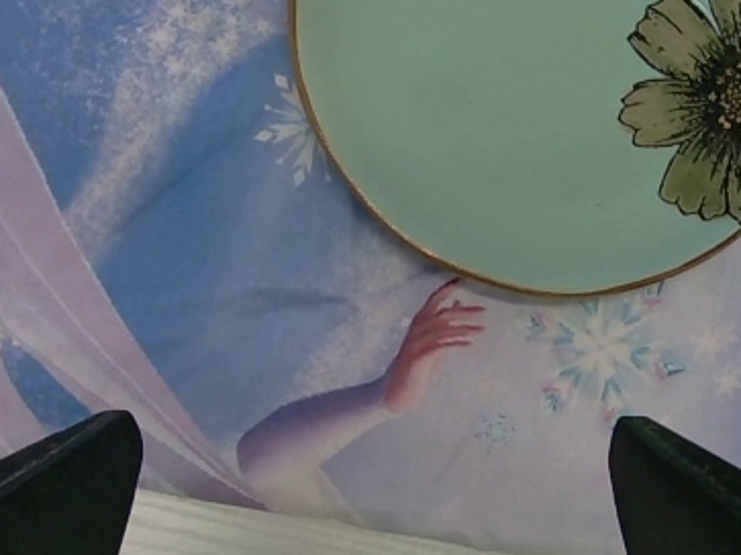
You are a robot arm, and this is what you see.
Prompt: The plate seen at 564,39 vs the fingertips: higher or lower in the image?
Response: higher

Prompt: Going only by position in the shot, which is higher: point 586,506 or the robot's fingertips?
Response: the robot's fingertips

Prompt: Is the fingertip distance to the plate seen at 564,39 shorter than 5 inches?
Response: no

